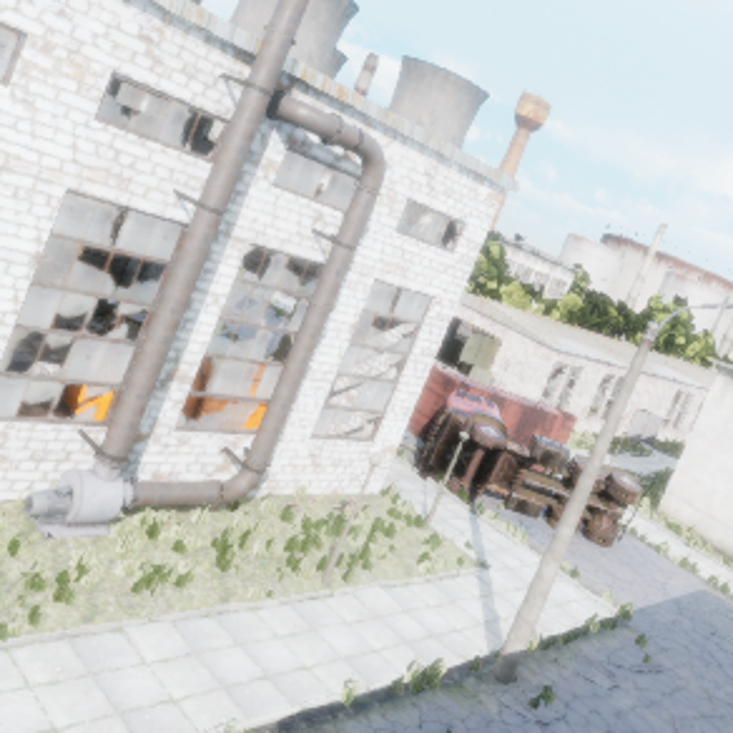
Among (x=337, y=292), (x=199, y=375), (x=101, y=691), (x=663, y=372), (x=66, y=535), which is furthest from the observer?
(x=663, y=372)

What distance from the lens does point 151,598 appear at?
17582mm

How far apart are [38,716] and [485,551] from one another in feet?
50.3

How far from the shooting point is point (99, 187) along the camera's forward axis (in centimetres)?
1738

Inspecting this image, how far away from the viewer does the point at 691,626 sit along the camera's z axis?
86.5ft

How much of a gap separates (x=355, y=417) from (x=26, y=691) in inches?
612

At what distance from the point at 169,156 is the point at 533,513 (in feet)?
65.0

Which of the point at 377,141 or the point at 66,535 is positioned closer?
the point at 66,535

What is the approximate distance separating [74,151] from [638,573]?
23605mm

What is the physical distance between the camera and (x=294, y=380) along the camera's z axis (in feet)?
70.1

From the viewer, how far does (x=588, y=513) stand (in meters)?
31.5

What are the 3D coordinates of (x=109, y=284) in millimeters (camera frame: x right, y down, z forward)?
(-11420, -3946, 39000)

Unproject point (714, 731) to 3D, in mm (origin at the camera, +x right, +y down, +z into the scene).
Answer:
(8897, 9205, 20170)

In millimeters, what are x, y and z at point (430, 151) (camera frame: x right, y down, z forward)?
(1926, -6232, 22674)

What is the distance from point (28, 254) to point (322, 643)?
10010 mm

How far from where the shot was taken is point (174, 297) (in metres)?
18.2

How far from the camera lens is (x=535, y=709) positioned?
1837 cm

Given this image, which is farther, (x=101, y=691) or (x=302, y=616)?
(x=302, y=616)

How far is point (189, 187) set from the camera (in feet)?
61.0

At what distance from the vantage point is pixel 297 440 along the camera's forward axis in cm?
2420

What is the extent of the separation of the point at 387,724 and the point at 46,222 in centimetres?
1188

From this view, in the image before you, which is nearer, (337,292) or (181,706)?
(181,706)

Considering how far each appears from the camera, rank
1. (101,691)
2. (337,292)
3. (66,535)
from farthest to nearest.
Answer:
(337,292) > (66,535) > (101,691)
